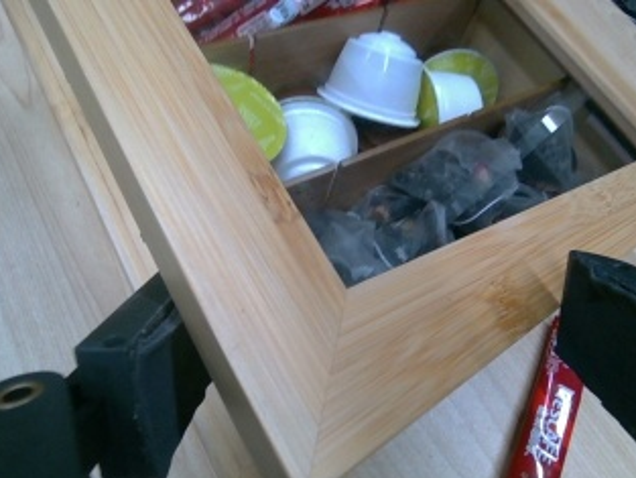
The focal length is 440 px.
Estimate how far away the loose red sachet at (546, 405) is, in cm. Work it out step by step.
Real size ≈ 2.2 cm
Edge pixels: (529, 401), (576, 413)
Size in the image = √((576 - 529)² + (413 - 401)²) = 49 px
Depth = focal length × real size / size in the image = 440 × 2.2 / 49 = 19.8 cm
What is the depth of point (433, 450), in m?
0.199
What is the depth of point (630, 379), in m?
0.075
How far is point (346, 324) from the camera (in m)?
0.081
